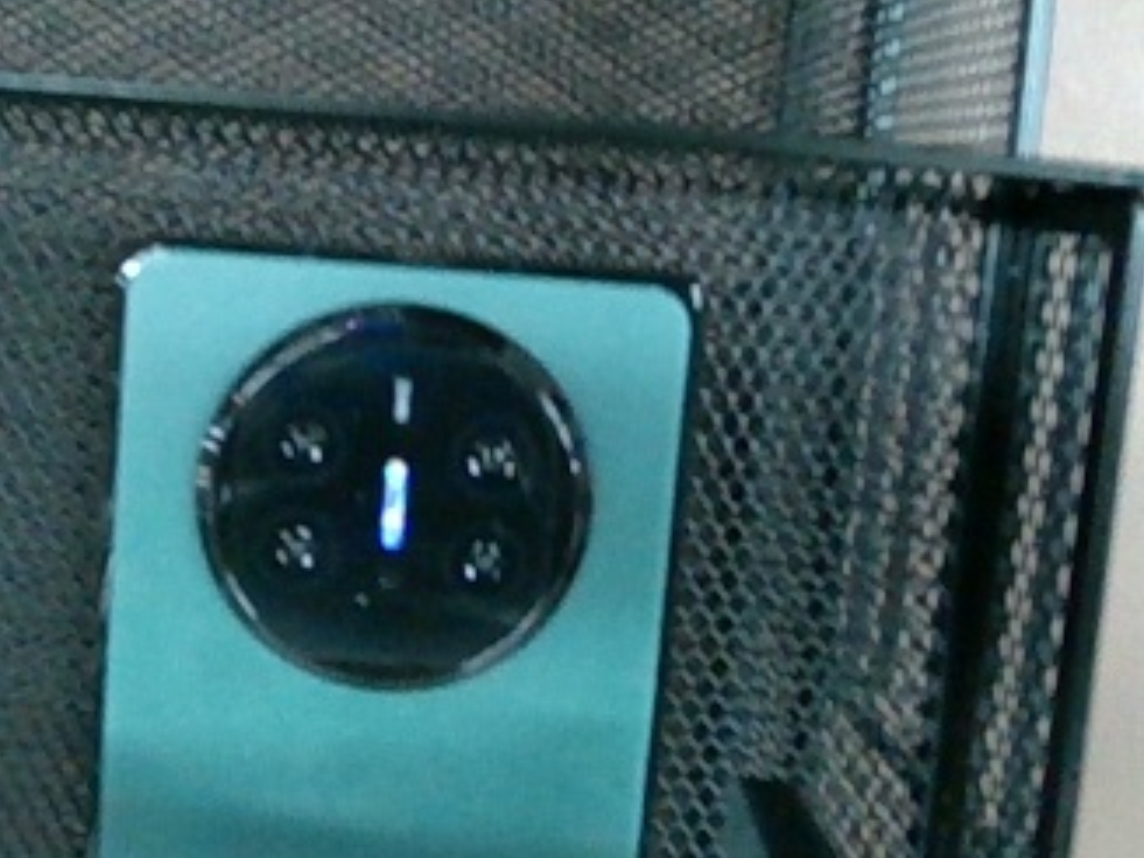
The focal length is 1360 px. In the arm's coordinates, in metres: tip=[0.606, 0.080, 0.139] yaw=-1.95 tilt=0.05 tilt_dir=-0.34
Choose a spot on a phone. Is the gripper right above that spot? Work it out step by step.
Phone: at (369, 698)
Going straight down, the gripper lands at: (340, 801)
Gap right in the picture ≈ 0.005 m
Gap up in the picture ≈ 0.013 m
Picture right, in the arm's axes = (cos(yaw), sin(yaw)) = (cos(-1.95), sin(-1.95)) = (-0.370, -0.929)
Picture up, in the arm's axes = (-sin(yaw), cos(yaw)) = (0.929, -0.370)
Move = gap right · picture right + gap up · picture up = 0.005 · (-0.370, -0.929) + 0.013 · (0.929, -0.370) = (0.010, -0.009) m
Target = tip + move = (0.606, 0.080) + (0.010, -0.009) = (0.616, 0.071) m
Length of the move = √(0.010² + (-0.009)²) = 0.013 m
Lined up (within 0.02 m)? 0.013 < 0.02, so yes
